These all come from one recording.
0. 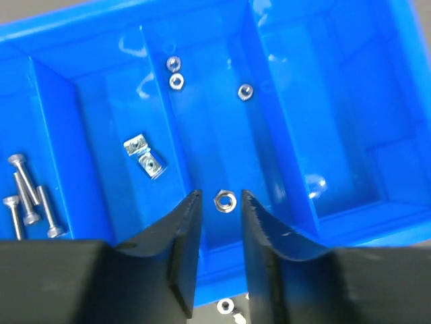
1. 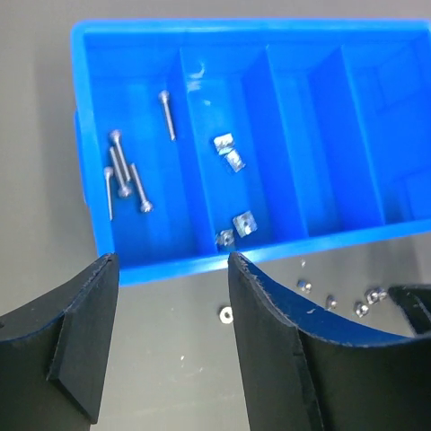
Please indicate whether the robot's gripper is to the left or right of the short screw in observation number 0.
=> right
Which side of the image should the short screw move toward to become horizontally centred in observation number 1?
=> right
